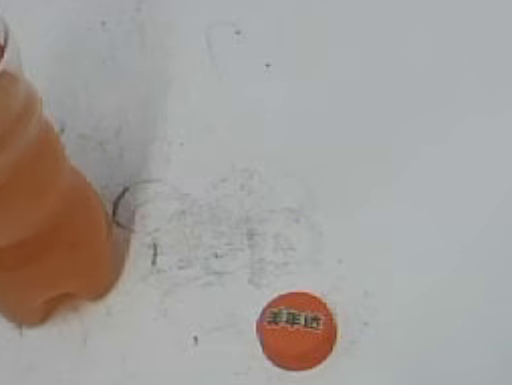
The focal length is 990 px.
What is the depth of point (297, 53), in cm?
46.3
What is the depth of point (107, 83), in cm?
46.2
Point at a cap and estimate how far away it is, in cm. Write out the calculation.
Pixel: (295, 331)
Edges: (257, 331), (337, 331)
Size in the image = 337 - 257 = 80 px
Physical size ≈ 3.0 cm
Distance from the camera = focal length × physical size / size in the image = 990 × 3.0 / 80 = 37.1 cm
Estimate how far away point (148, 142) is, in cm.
44.0
